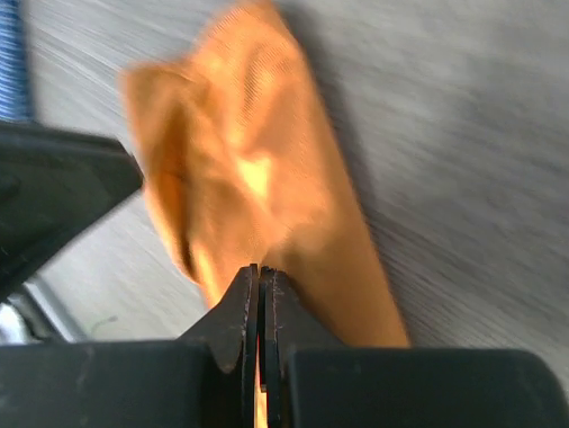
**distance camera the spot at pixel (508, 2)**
9.3 centimetres

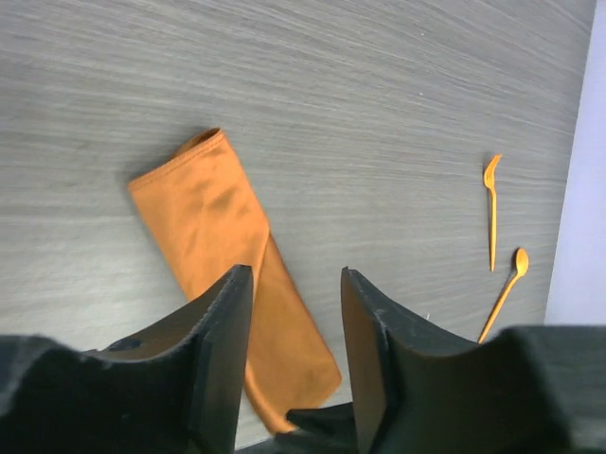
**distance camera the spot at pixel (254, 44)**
30.6 centimetres

